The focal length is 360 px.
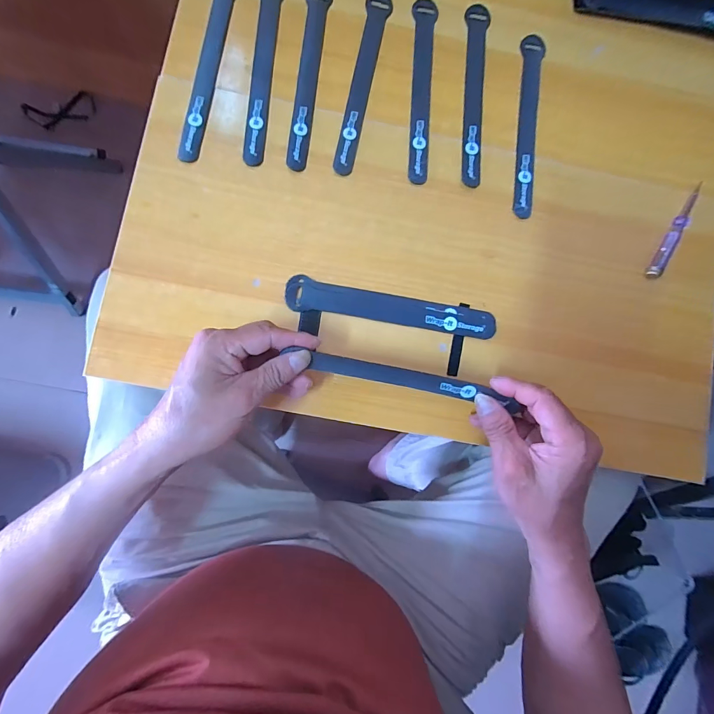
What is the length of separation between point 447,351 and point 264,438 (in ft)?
0.837

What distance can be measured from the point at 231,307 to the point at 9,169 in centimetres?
67.4

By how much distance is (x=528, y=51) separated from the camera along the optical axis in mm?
372

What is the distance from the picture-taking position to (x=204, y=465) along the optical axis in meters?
0.379

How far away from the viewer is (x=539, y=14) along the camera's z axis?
37.9cm

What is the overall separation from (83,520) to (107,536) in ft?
0.104

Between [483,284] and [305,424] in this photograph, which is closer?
[483,284]

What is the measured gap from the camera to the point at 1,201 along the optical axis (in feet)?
1.890

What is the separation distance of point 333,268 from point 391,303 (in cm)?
6.6

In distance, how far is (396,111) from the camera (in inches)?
14.14

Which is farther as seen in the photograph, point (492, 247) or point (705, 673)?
point (705, 673)

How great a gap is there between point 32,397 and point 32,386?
30mm

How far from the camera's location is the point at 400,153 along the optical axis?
35.6cm

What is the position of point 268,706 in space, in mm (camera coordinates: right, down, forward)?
(-55, 218, 222)

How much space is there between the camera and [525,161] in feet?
1.189

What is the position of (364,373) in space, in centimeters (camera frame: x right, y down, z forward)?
(0.6, 1.4, 30.5)

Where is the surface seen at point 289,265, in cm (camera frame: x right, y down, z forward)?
(-6.4, -8.7, 34.0)

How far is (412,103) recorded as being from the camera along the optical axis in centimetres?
36.1

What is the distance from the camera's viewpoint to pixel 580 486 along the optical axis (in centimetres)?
25.3

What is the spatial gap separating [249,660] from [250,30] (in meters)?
0.550

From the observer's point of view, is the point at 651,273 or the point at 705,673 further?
the point at 705,673
